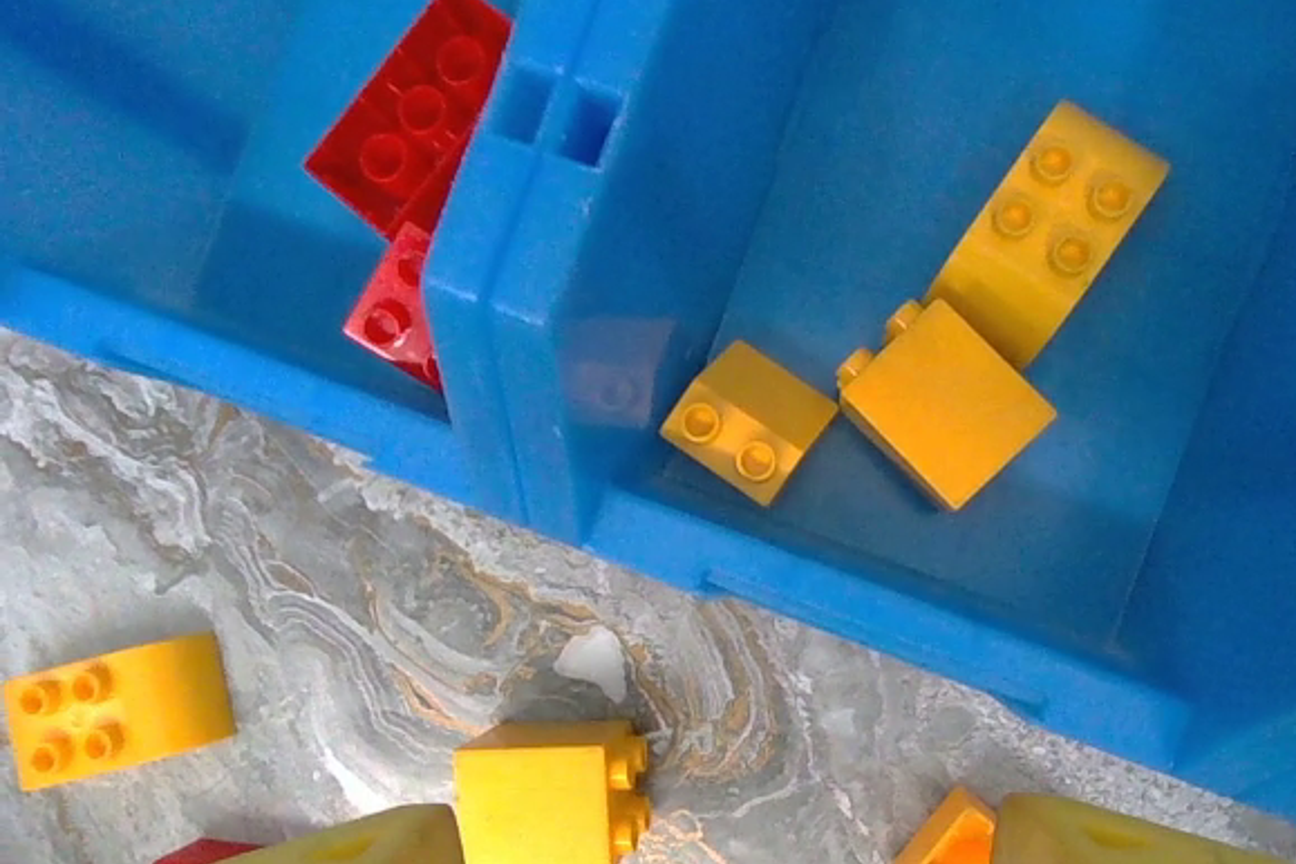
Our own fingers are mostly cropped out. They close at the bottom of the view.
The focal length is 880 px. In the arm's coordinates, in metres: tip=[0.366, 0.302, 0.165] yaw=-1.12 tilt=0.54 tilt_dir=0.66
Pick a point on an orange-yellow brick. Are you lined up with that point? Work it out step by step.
Orange-yellow brick: at (137, 706)
Where the gripper would land: (792, 687)
Error right in the picture ≈ -0.179 m
Error up in the picture ≈ -0.003 m
Picture right, in the arm's axes = (cos(yaw), sin(yaw)) = (cos(-1.12), sin(-1.12)) = (0.436, -0.900)
Picture up, in the arm's axes = (-sin(yaw), cos(yaw)) = (0.900, 0.436)
Move = error right × picture right + error up × picture up = -0.179 × (0.436, -0.900) + (-0.003) × (0.900, 0.436) = (-0.081, 0.160) m
Goal = tip + move = (0.366, 0.302) + (-0.081, 0.160) = (0.285, 0.462) m
Distance to move = √((-0.081)² + 0.160²) = 0.179 m
Lined up (within 0.02 m)? 0.179 ≥ 0.02, so no
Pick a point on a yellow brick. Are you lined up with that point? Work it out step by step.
Yellow brick: at (1082, 180)
Where the gripper would land: (792, 687)
Error right in the picture ≈ 0.074 m
Error up in the picture ≈ 0.122 m
Picture right, in the arm's axes = (cos(yaw), sin(yaw)) = (cos(-1.12), sin(-1.12)) = (0.436, -0.900)
Picture up, in the arm's axes = (-sin(yaw), cos(yaw)) = (0.900, 0.436)
Move = error right × picture right + error up × picture up = 0.074 × (0.436, -0.900) + 0.122 × (0.900, 0.436) = (0.142, -0.013) m
Goal = tip + move = (0.366, 0.302) + (0.142, -0.013) = (0.508, 0.289) m
Distance to move = √(0.142² + (-0.013)²) = 0.143 m
Lined up (within 0.02 m)? 0.143 ≥ 0.02, so no
